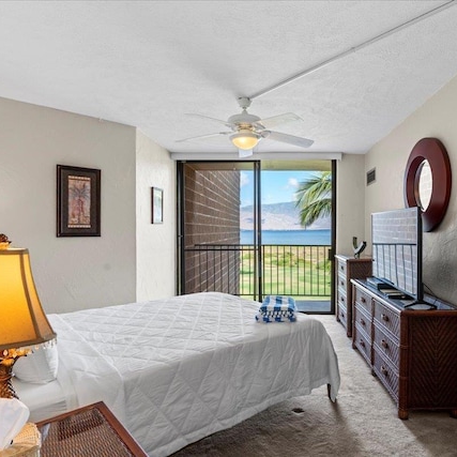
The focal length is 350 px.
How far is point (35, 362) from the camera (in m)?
1.57
